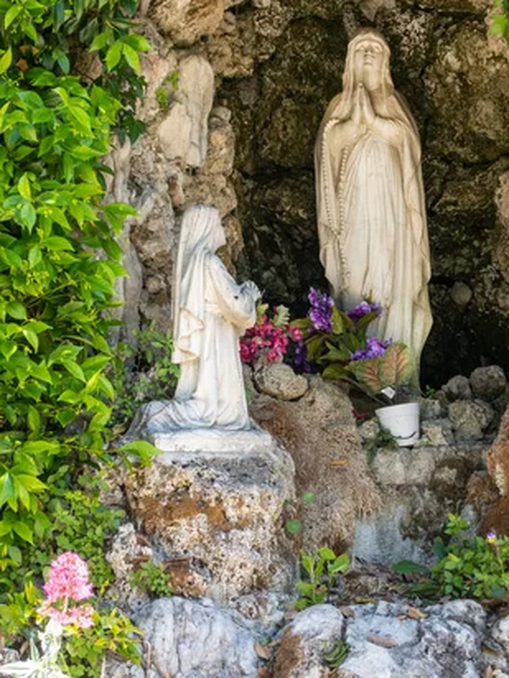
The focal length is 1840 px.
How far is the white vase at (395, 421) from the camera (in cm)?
835.2
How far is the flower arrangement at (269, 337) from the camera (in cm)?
850.0
